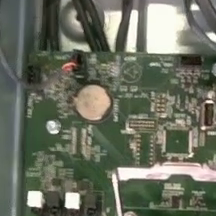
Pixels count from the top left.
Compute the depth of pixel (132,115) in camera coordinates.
Looks like 23.0 centimetres.

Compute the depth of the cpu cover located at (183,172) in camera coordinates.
Looks like 21.7 centimetres.

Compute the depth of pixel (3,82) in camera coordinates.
Looks like 21.7 centimetres.

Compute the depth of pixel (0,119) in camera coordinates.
Looks like 21.3 centimetres.

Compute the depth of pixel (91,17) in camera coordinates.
Looks like 24.9 centimetres.

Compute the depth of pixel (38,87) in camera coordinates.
Looks like 22.3 centimetres.

